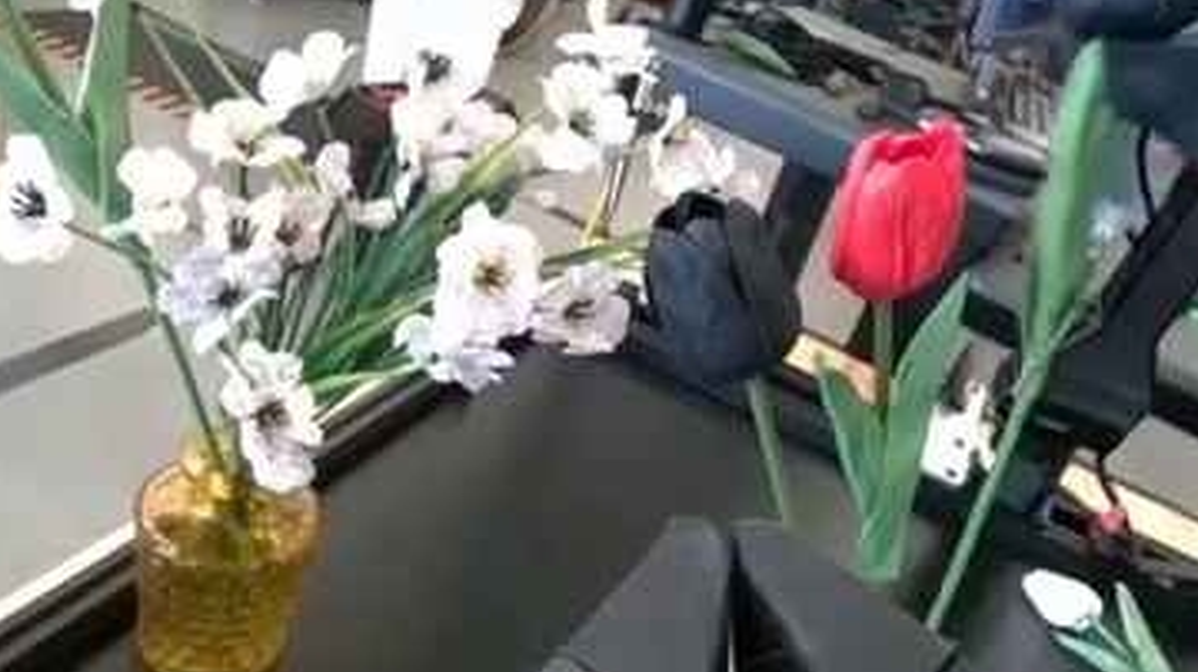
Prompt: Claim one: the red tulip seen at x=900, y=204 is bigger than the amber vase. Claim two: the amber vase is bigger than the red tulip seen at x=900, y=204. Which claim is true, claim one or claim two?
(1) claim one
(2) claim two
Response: 2

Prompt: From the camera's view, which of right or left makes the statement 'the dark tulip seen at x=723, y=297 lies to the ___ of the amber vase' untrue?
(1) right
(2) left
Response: 2

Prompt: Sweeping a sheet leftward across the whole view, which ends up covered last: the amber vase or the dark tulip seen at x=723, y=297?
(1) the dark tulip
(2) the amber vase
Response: 2

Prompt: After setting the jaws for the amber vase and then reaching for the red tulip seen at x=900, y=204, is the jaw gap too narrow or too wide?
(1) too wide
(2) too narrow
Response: 1

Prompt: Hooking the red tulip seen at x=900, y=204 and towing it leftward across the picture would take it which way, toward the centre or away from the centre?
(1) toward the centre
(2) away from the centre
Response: 1

